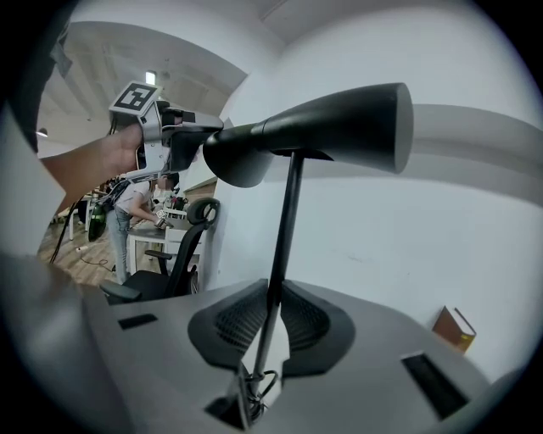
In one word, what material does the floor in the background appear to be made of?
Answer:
Wood
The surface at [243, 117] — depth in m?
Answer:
0.634m
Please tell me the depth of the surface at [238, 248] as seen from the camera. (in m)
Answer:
0.725m
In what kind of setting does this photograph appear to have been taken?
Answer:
An indoor workspace or laboratory
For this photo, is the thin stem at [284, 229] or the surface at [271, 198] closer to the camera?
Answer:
the thin stem at [284, 229]
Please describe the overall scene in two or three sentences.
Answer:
A wide-angle view shows a black, lamp-like object on a thin pole in front of a pale wall, with the dark jaws of a gripper at the bottom of the frame. At the left, a hand holds a device bearing a black-and-white square marker. Behind it, a person in a light top stands near a table and a black office chair.
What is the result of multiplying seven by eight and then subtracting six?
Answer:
Fifty
